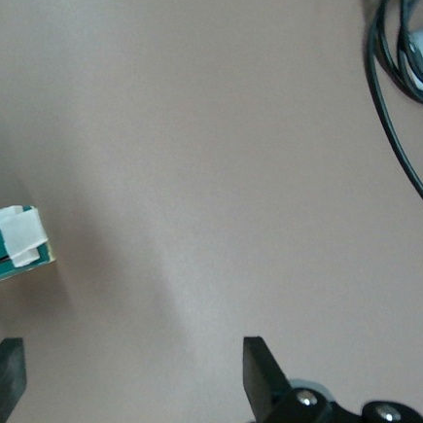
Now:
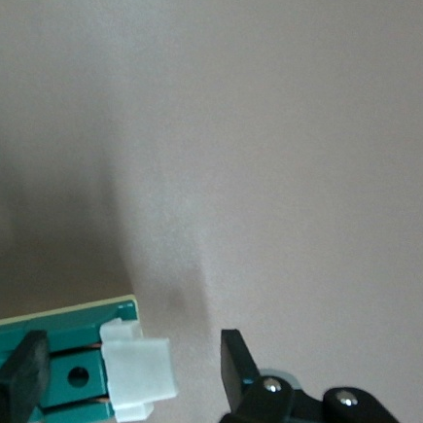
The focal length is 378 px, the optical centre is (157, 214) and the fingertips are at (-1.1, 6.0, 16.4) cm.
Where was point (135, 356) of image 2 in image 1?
[18, 223]
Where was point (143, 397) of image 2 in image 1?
[26, 246]
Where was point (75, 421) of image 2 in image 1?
out of view
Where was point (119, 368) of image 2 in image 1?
[9, 232]
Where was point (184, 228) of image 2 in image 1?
[69, 155]
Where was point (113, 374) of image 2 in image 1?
[7, 237]
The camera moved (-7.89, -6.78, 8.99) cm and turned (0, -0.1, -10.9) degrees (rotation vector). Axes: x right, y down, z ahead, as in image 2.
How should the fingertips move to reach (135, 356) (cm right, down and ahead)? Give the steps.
Same point in image 1: (18, 223)
Lens distortion: small
Corrected for the turn = (18, 223) rotated by (0, 0.1, 10.9) degrees = (20, 197)
Parallax in y = 197 - 356 = -159 px
Pixels from centre = 197 - 214 = -17 px
Depth = (focal length * move down - pixels from centre * move ahead) / parallax = (378 * (-6.78) - (-17) * 8.99) / (-159) = (-2562.84 - (-152.83)) / (-159) = -2410.01 / (-159) = 15.2 cm
Right of the camera = (x - centre x) * depth / focal length = (135 - 157) * 15.2 / 378 = -0.9 cm
Down from the camera = (y - centre y) * depth / focal length = (356 - 214) * 15.2 / 378 = 5.7 cm
From the fingertips = (right, down, depth) - fingertips = (-0.9, 5.7, 15.2) - (-1.1, 6.0, 16.4) = (0.2, -0.3, -1.2) cm
Between the fingers? yes
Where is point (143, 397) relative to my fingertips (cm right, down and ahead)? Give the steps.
Same point in image 1: (26, 246)
Lens distortion: small
Corrected for the turn = (26, 246) rotated by (0, 0.1, 10.9) degrees = (23, 221)
Parallax in y = 221 - 397 = -176 px
Pixels from centre = 221 - 214 = 7 px
Depth = (focal length * move down - pixels from centre * move ahead) / parallax = (378 * (-6.78) - 7 * 8.99) / (-176) = (-2562.84 - 62.93) / (-176) = -2625.77 / (-176) = 14.9 cm
Right of the camera = (x - centre x) * depth / focal length = (143 - 157) * 14.9 / 378 = -0.6 cm
Down from the camera = (y - centre y) * depth / focal length = (397 - 214) * 14.9 / 378 = 7.2 cm
From the fingertips = (right, down, depth) - fingertips = (-0.6, 7.2, 14.9) - (-1.1, 6.0, 16.4) = (0.5, 1.2, -1.5) cm
Between the fingers? maybe
